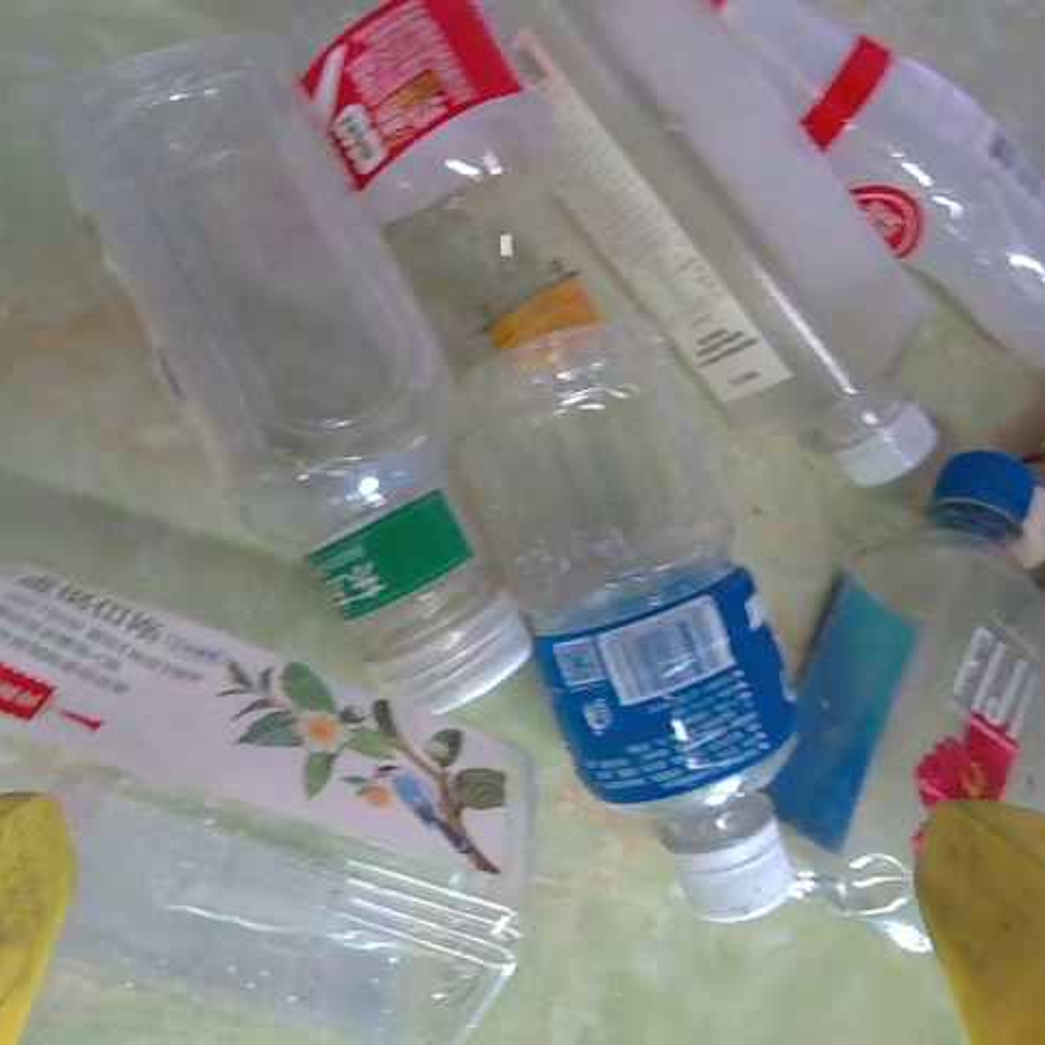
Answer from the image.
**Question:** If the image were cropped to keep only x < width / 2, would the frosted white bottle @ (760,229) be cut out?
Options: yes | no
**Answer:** yes

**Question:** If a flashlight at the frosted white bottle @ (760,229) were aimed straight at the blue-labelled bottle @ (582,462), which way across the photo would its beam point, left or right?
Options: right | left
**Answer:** left

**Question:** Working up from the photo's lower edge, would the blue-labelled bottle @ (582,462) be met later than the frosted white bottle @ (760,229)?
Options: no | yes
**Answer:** no

